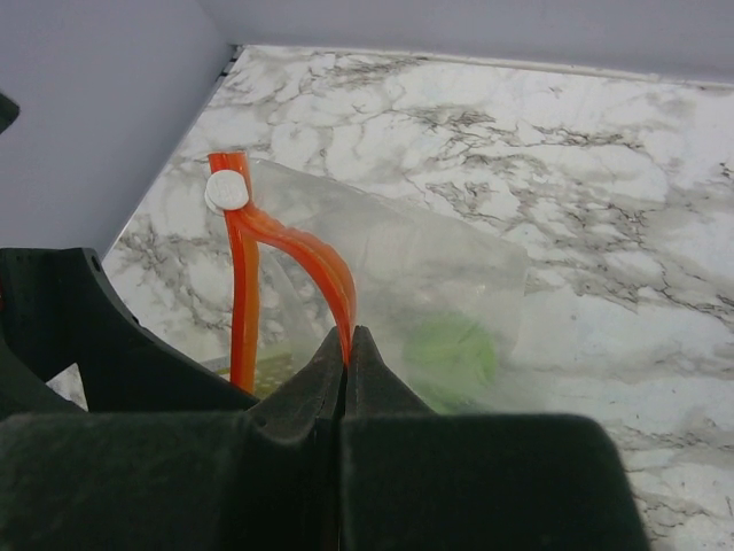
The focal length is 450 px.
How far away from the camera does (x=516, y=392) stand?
14.38 inches

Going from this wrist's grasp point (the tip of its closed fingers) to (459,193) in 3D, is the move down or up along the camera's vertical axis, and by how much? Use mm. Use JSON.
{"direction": "up", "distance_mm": 106}

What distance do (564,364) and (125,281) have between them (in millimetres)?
534

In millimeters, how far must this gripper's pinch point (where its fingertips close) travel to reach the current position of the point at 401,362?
257

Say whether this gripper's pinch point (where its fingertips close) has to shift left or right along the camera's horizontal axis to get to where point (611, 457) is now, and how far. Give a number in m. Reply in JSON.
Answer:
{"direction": "right", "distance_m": 0.024}

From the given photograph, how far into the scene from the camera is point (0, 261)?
0.498 ft

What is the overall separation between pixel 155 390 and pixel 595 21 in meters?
0.482

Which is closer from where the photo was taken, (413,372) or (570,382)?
(570,382)

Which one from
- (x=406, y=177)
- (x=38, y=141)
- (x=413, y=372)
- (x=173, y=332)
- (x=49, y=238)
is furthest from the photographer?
(x=49, y=238)

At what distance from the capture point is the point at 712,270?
1.142 feet

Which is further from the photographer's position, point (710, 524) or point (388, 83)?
point (388, 83)

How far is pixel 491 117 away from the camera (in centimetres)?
48.0

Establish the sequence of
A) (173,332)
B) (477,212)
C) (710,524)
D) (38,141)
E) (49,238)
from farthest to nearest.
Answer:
(49,238), (38,141), (173,332), (477,212), (710,524)

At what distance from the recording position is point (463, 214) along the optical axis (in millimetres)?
446

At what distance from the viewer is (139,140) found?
669 mm

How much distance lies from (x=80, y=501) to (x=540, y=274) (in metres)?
0.403

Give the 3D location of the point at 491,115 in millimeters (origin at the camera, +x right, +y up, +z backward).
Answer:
(130, 175, -482)

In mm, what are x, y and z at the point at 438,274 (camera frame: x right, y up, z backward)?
(64, 3, -424)

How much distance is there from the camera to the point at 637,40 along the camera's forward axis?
422 millimetres

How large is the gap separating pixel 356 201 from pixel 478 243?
0.487ft

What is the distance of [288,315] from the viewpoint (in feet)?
1.467

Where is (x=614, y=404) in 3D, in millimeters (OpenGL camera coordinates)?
(184, -96, -337)

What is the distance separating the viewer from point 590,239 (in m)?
0.392

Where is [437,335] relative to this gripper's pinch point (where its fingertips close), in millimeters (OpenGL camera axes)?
(66, -32, -251)

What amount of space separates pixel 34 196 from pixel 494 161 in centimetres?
57.7

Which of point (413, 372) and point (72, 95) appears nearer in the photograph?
point (413, 372)

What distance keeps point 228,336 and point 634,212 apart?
41.6cm
